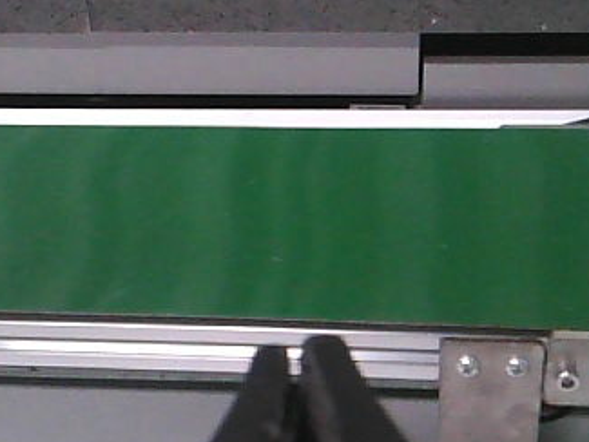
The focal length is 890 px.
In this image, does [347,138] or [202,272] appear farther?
[347,138]

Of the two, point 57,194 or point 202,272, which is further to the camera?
point 57,194

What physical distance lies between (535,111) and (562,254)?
0.982ft

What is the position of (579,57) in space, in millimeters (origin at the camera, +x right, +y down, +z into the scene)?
(191, -110, 597)

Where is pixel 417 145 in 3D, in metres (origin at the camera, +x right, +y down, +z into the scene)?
(0.057, -0.035, 0.412)

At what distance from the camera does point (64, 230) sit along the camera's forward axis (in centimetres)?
36.0

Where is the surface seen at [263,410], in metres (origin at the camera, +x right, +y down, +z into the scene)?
(-0.003, 0.019, 0.094)

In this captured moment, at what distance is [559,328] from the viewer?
0.296m

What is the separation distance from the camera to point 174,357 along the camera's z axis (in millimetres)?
315

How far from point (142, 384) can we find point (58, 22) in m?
0.309

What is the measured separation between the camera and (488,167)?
393 millimetres

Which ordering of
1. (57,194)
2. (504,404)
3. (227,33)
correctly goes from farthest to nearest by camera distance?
(227,33), (57,194), (504,404)

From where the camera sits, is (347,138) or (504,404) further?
(347,138)

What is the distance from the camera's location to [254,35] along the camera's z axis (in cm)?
60.1

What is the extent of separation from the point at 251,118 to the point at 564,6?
21.8 cm

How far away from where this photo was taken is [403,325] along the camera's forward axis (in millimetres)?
302

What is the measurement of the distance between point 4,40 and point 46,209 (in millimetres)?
289

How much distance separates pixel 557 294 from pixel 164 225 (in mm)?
154

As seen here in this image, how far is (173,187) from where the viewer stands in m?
0.387

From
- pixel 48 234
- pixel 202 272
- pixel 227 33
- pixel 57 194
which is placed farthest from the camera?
pixel 227 33

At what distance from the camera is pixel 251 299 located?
0.317 m

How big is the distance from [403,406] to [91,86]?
1.283ft

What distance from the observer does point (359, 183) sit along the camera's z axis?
385 mm
